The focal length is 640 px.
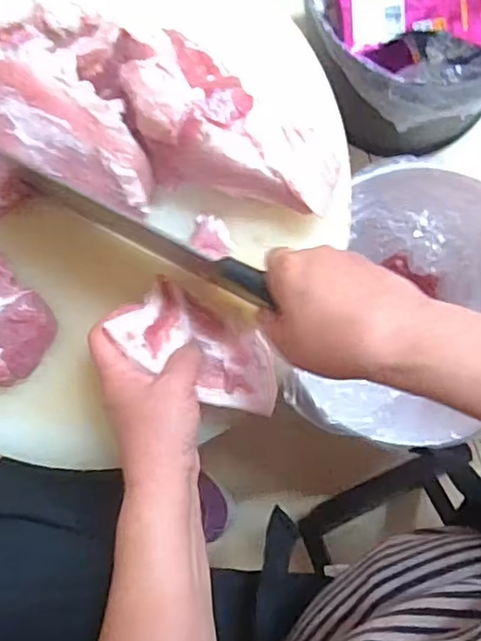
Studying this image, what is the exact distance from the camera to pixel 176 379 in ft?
1.339

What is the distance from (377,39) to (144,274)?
285 mm

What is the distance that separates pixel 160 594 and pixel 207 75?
0.335 m

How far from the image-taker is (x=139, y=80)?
0.419 m

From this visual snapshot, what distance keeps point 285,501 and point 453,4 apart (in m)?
0.551

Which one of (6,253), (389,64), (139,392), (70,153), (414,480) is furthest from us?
(414,480)

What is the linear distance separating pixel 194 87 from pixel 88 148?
0.085 m

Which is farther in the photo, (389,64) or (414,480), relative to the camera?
(414,480)

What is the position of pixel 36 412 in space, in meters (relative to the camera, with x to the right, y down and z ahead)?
(-0.162, 0.074, 0.521)

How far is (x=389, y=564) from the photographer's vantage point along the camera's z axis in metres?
0.380

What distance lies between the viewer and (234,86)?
0.431 meters

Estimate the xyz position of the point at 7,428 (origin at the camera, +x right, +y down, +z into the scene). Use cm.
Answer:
(-18.5, 8.7, 52.0)

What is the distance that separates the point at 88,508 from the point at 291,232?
25.3 cm

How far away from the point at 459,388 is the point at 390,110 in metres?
0.325

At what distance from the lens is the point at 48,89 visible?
0.440 m

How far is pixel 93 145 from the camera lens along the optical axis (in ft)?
1.462

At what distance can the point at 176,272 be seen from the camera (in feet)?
1.594

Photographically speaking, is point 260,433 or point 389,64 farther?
point 260,433

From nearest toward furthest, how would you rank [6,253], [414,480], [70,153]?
[70,153]
[6,253]
[414,480]

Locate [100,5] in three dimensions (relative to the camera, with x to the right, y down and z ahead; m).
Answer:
(-0.100, -0.228, 0.485)

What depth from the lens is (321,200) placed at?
0.451 meters

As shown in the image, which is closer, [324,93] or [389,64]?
[324,93]

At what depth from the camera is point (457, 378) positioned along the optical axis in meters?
0.298
